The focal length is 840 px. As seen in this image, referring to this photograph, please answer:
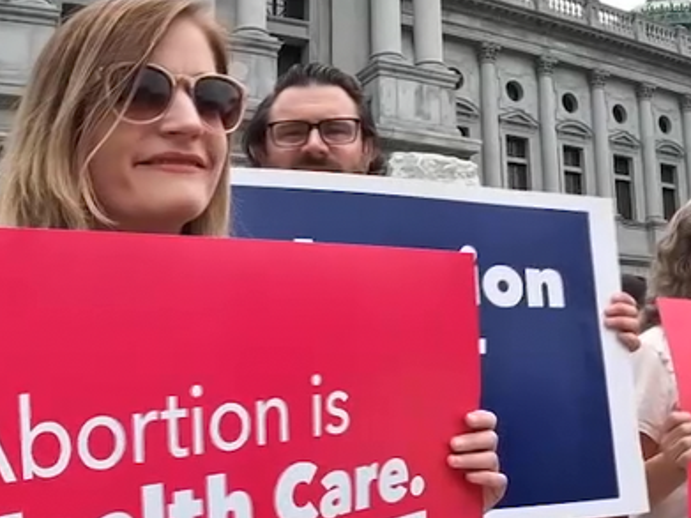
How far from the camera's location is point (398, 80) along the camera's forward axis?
71.6 feet

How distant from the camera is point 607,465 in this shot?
203 cm

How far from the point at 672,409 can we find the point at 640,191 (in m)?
34.5

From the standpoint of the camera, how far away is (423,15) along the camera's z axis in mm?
23293

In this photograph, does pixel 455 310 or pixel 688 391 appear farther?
pixel 688 391

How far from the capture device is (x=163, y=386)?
1.19 m

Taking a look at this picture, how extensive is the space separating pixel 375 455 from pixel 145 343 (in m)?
0.43

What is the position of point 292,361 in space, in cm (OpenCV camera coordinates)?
(-8, 16, 134)

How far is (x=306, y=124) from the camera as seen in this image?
7.81 ft

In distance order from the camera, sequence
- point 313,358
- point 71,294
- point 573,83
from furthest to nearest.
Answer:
point 573,83, point 313,358, point 71,294

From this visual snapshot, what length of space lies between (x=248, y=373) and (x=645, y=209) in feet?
117

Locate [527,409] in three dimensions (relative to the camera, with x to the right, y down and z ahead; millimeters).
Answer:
(445, 367, 1999)

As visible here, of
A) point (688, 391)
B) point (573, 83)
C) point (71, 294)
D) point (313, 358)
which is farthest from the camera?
point (573, 83)

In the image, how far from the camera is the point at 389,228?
2.03 metres

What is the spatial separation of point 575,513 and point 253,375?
107cm

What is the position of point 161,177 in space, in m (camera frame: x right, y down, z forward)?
(-0.28, -0.13, 1.38)

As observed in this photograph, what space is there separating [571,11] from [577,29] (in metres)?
1.41

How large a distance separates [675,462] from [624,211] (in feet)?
112

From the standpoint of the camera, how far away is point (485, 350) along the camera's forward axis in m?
1.98

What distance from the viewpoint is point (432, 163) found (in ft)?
67.1

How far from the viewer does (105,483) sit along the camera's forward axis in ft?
3.71

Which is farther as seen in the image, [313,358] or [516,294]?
[516,294]

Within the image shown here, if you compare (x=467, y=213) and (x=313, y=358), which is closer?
(x=313, y=358)
